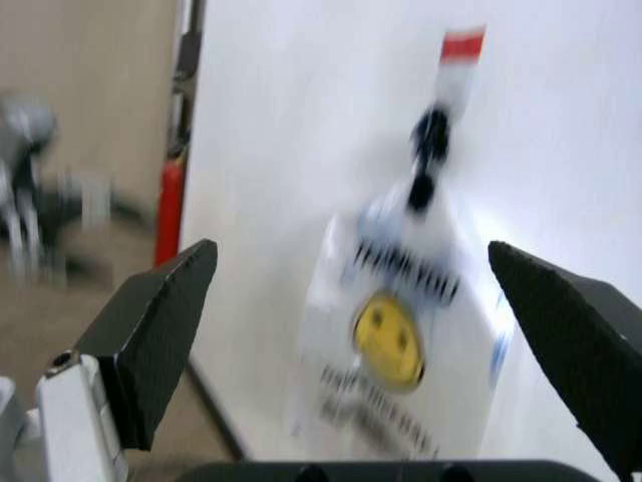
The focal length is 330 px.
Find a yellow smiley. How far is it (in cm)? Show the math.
Pixel: (386, 336)
Endpoints: (366, 361), (415, 325)
Size in the image = sqrt((415 - 366)**2 + (361 - 325)**2) = 61 px
Actual size ~ 8.4 cm
Depth = focal length * actual size / size in the image = 330 * 8.4 / 61 = 45.4 cm
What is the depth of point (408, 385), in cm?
40.8
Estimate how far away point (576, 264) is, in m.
0.312
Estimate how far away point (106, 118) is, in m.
1.792
